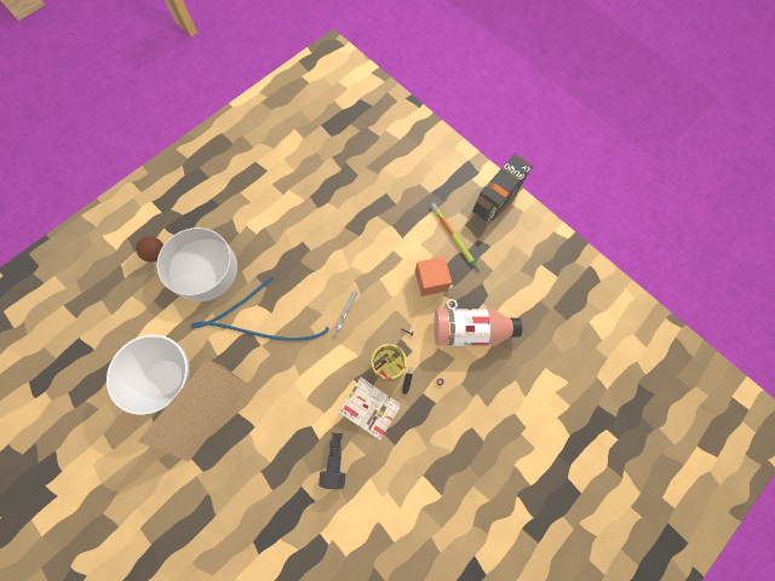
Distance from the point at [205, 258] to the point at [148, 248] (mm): 83
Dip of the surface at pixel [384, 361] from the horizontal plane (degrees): 1
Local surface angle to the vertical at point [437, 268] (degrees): 90
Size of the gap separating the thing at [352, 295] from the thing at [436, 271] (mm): 100
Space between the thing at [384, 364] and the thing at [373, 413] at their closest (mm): 14
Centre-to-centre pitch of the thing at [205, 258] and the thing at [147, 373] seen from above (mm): 178
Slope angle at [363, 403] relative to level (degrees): 15
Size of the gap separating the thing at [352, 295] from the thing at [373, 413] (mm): 76
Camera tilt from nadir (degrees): 17
